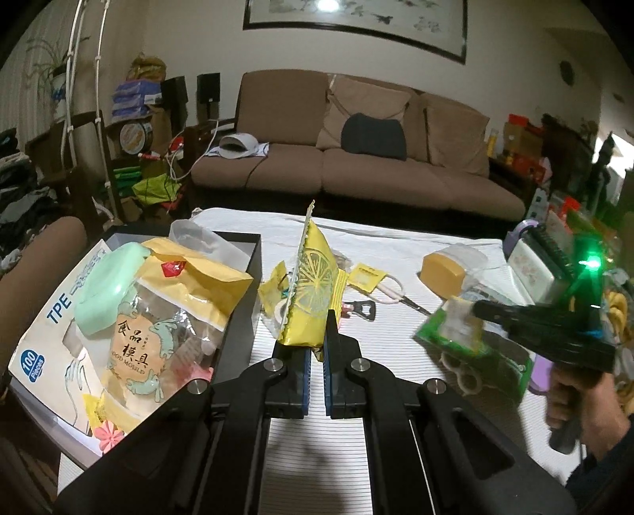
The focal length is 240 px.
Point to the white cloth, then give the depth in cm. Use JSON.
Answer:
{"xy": [317, 428], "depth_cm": 23.0}

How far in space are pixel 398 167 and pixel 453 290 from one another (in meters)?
0.932

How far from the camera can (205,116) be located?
4.791ft

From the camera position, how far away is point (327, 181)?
1030 mm

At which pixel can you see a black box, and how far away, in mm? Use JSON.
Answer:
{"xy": [238, 317], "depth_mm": 227}

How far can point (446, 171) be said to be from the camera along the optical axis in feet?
4.209

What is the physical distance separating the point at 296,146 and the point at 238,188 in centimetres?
51.9

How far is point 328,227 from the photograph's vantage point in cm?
57.1

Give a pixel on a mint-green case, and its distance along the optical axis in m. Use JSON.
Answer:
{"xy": [107, 289], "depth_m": 0.183}

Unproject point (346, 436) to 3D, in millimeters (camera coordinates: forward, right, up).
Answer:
(222, 36, -205)

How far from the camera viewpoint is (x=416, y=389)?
0.069 metres

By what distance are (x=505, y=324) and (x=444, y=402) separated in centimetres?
17.3

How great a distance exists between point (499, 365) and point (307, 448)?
0.957 ft

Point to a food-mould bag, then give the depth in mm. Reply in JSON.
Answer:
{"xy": [159, 329], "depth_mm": 175}

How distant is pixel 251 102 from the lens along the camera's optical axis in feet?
4.382

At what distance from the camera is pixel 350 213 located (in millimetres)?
1103

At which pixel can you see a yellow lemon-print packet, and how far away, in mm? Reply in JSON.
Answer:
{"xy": [313, 277], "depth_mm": 108}

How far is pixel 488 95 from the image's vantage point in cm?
134.2

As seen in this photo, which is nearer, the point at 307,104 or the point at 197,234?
the point at 197,234

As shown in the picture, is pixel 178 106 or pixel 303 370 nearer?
pixel 303 370

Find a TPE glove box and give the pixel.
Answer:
[52,317]

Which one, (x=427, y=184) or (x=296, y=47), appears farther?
(x=296, y=47)

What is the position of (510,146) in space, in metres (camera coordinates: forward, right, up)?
(1.465, 1.703, 0.953)
